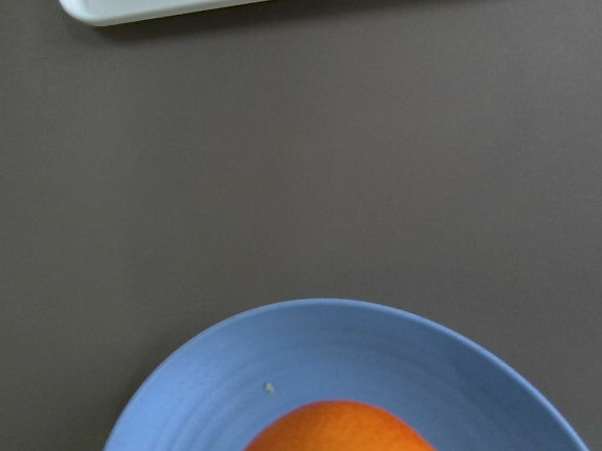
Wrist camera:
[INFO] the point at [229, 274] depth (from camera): 253 mm
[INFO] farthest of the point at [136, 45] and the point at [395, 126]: The point at [136, 45]
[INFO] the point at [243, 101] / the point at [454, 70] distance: 110 mm
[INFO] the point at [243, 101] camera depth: 267 mm
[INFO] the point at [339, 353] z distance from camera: 219 mm
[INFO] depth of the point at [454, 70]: 240 mm
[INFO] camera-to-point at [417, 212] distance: 234 mm
